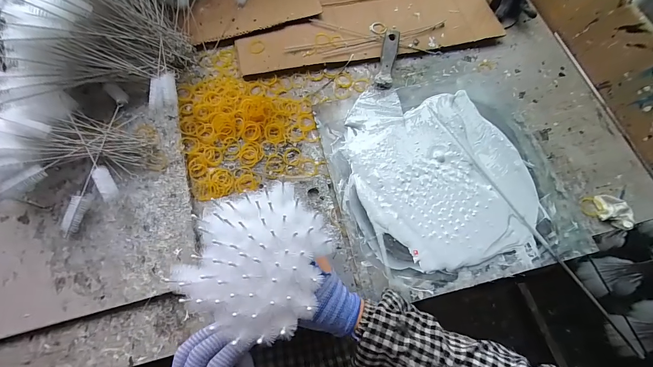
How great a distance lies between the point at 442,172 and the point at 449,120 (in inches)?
3.78

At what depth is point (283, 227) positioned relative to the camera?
25.6 centimetres

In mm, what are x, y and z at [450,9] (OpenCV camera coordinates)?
(236, -331, 594)

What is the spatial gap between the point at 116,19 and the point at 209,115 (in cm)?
18.1

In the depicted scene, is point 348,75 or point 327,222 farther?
point 348,75

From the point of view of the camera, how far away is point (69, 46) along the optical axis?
0.435 meters

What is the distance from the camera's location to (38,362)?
0.385 metres

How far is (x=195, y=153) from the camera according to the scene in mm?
491

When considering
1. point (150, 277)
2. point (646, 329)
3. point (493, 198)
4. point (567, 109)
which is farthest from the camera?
point (646, 329)

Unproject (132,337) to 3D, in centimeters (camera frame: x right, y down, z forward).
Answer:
(-25.0, 19.9, 40.2)

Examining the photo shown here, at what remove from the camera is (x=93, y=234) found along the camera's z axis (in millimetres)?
436

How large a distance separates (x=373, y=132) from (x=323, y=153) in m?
0.089

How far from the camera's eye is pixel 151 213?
1.476 feet

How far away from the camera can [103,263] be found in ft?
1.384

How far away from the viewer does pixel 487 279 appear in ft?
1.416

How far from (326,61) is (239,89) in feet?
0.528

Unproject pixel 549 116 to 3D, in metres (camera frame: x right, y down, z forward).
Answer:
(0.379, -0.113, 0.530)

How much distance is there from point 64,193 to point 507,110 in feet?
2.325

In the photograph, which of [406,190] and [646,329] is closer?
[406,190]

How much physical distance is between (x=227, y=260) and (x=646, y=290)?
1.228 metres

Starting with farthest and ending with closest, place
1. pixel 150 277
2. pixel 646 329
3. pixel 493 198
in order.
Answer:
pixel 646 329 → pixel 493 198 → pixel 150 277

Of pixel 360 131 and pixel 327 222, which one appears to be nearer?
pixel 327 222

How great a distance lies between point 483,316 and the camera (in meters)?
1.045
